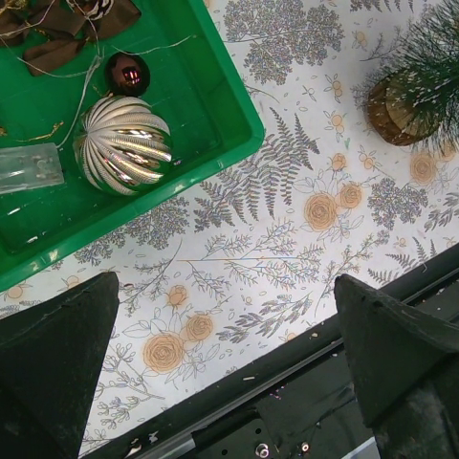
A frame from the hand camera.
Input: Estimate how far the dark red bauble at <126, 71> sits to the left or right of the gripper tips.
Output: About 0.082 m left, I think.
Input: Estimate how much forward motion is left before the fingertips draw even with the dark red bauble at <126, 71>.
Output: 0.210 m along the approach axis.
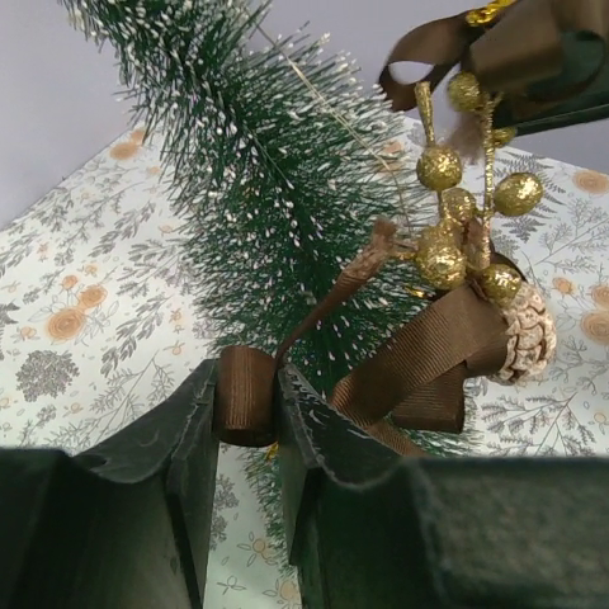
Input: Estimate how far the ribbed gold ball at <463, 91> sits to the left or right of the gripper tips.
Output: About 0.074 m right, I think.
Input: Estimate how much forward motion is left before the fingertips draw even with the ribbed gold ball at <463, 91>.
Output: 0.085 m along the approach axis.
